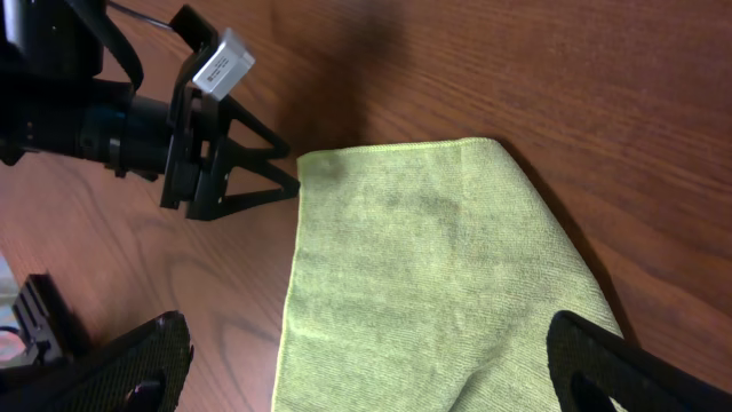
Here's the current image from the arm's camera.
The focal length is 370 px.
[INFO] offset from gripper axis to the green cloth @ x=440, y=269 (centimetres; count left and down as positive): (-5.9, 9.3)
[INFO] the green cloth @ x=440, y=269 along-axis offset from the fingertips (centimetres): 16.8
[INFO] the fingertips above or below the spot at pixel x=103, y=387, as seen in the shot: above
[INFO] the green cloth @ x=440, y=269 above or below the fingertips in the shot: above
